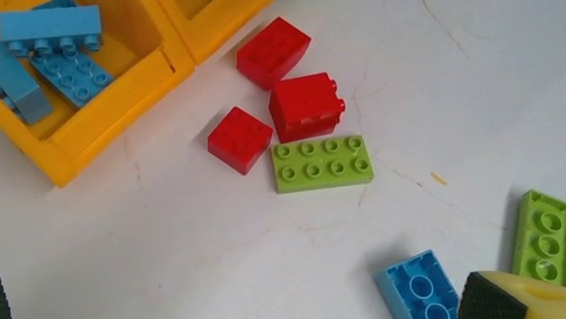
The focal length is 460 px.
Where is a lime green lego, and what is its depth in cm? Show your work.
Pixel: (334, 161)
Edges: (274, 169), (369, 158)
Apparent size = √((369 − 274)² + (169 − 158)²) = 96 px
Real size ≈ 6.3 cm
Depth = focal length × real size ÷ apparent size = 460 × 6.3 ÷ 96 = 30.2 cm
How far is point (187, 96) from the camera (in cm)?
33.8
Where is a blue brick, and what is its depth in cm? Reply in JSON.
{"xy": [417, 290], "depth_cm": 25.8}
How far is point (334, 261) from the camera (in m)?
0.280
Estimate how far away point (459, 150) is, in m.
0.318
